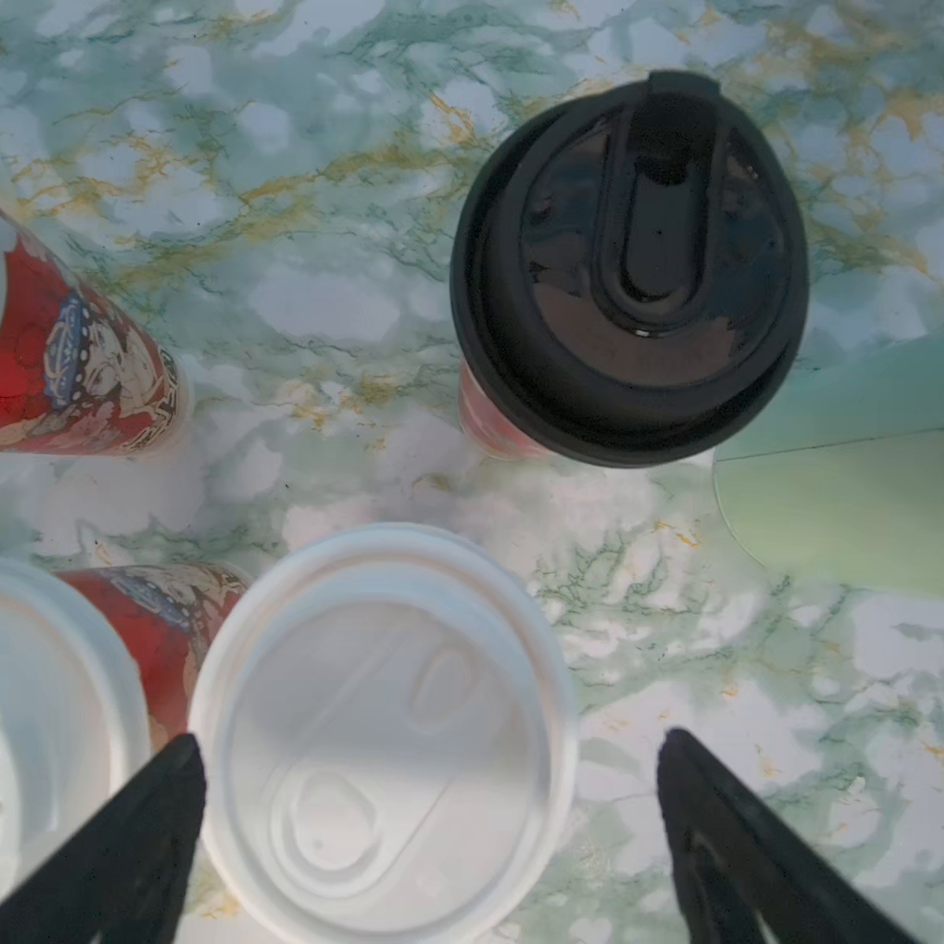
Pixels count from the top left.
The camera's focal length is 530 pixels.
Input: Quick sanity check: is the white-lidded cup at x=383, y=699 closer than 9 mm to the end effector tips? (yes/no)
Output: No
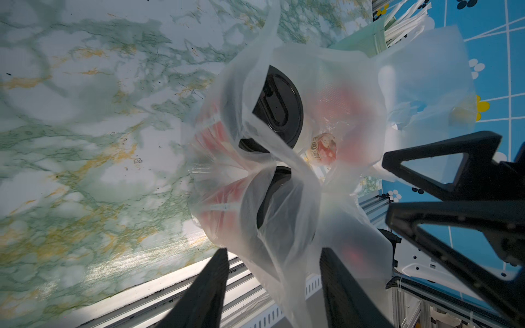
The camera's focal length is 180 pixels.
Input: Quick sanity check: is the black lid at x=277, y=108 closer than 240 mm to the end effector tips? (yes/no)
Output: Yes
